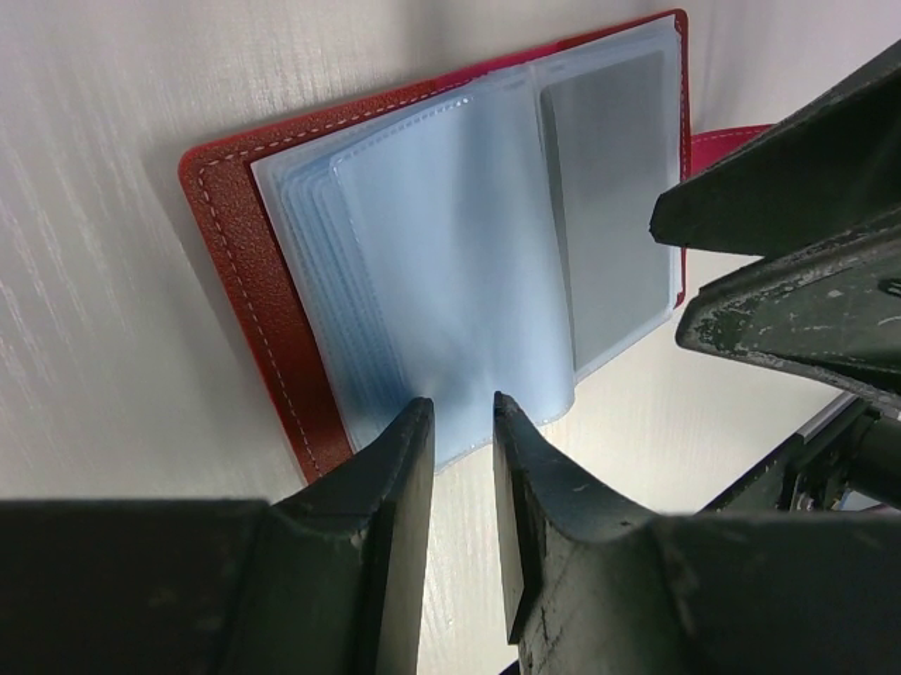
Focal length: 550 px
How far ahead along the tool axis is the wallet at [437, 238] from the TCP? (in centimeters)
2.3
